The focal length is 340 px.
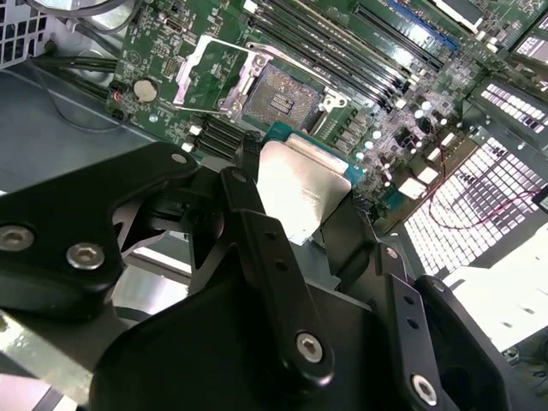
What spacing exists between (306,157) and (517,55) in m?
0.244

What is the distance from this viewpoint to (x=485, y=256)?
0.240 m

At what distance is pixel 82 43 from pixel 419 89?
0.306 metres

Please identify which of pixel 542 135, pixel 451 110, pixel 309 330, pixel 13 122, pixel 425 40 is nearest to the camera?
pixel 309 330

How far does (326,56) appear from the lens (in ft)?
0.940

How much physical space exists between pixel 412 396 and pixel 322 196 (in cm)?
9.7

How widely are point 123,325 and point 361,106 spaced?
29.5 centimetres

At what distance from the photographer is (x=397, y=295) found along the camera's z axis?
91mm

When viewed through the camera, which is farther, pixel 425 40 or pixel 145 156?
pixel 425 40

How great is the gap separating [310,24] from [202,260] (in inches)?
9.38

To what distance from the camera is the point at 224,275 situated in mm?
91

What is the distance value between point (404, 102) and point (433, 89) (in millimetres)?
36

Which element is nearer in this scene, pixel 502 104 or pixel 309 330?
pixel 309 330

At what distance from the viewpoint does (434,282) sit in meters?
0.111

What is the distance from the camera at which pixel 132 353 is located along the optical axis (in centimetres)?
5.4

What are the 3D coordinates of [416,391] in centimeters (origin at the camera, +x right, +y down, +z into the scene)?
(2.7, 3.6, 6.4)

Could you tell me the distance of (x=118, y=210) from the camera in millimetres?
77

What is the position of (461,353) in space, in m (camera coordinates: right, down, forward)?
(0.052, 0.041, 0.092)

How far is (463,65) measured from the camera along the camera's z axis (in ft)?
0.949

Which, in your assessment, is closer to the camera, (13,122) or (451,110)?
(13,122)

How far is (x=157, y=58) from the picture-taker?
0.960 feet

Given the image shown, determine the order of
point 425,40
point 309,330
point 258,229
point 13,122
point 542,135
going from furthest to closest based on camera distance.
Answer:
point 425,40 > point 13,122 > point 542,135 > point 258,229 > point 309,330

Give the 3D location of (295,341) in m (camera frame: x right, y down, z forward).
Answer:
(0.004, 0.025, 0.061)
